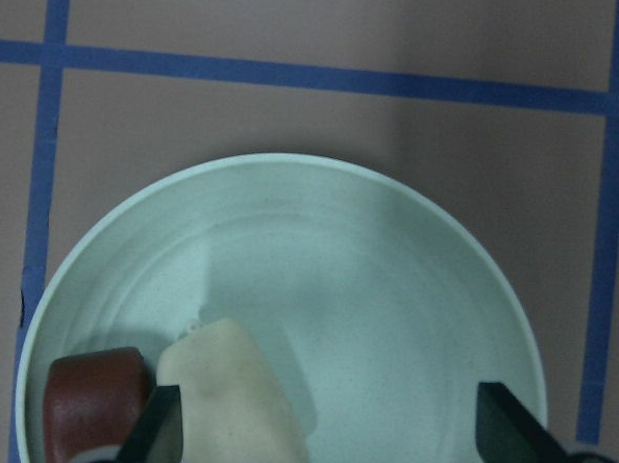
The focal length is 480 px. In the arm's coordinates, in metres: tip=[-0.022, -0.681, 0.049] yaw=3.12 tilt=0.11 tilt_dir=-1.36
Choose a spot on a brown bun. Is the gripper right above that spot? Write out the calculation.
Brown bun: pixel (92, 404)
Spot straight below the gripper: (320, 359)
Offset right in the picture ≈ -0.083 m
Offset up in the picture ≈ -0.007 m
Picture right, in the arm's axes = (cos(yaw), sin(yaw)) = (cos(3.12), sin(3.12)) = (-1.000, 0.022)
Picture up, in the arm's axes = (-sin(yaw), cos(yaw)) = (-0.022, -1.000)
Move = offset right × picture right + offset up × picture up = -0.083 × (-1.000, 0.022) + (-0.007) × (-0.022, -1.000) = (0.083, 0.005) m
New position = tip + move = (-0.022, -0.681) + (0.083, 0.005) = (0.061, -0.676) m
Length of the move = √(0.083² + 0.005²) = 0.083 m
Lined up (within 0.02 m)? 0.083 ≥ 0.02, so no
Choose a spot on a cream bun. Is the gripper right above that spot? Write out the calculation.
Cream bun: pixel (232, 404)
Spot straight below the gripper: (320, 359)
Offset right in the picture ≈ -0.037 m
Offset up in the picture ≈ -0.019 m
Picture right, in the arm's axes = (cos(yaw), sin(yaw)) = (cos(3.12), sin(3.12)) = (-1.000, 0.022)
Picture up, in the arm's axes = (-sin(yaw), cos(yaw)) = (-0.022, -1.000)
Move = offset right × picture right + offset up × picture up = -0.037 × (-1.000, 0.022) + (-0.019) × (-0.022, -1.000) = (0.037, 0.018) m
New position = tip + move = (-0.022, -0.681) + (0.037, 0.018) = (0.015, -0.663) m
Length of the move = √(0.037² + 0.018²) = 0.041 m
Lined up (within 0.02 m)? 0.041 ≥ 0.02, so no
